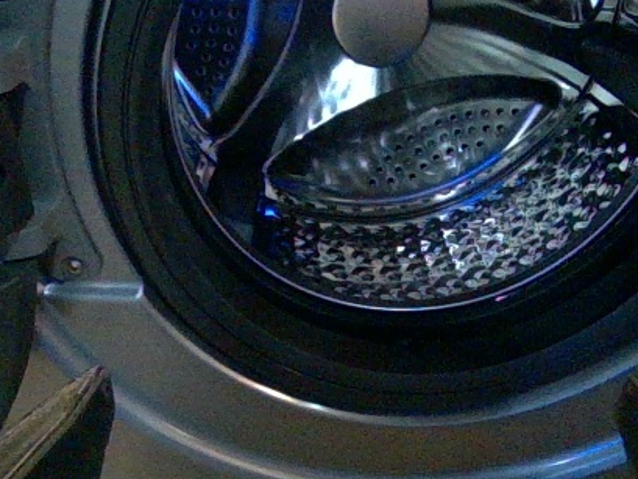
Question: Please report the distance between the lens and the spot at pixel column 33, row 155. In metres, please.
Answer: 0.304 m

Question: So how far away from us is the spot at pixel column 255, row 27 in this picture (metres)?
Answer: 0.704 m

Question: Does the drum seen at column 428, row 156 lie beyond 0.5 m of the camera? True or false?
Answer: true

